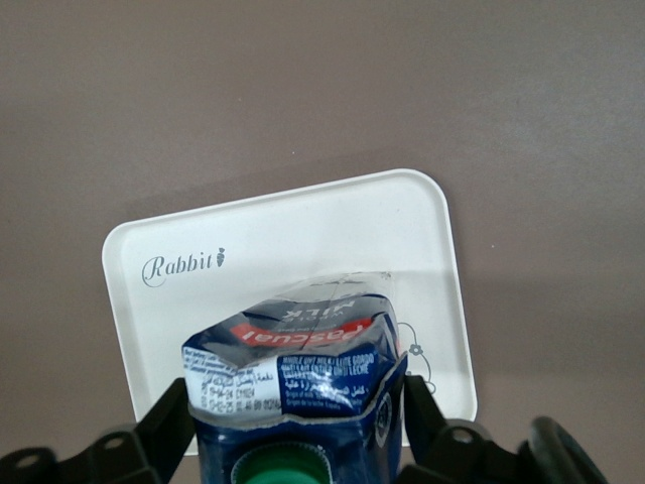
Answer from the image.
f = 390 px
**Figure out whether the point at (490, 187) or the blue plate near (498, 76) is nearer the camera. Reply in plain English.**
There isn't a blue plate in this view.

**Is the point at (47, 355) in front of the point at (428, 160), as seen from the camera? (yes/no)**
No

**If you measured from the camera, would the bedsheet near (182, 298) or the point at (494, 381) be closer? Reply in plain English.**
The camera can't see the bedsheet from here.

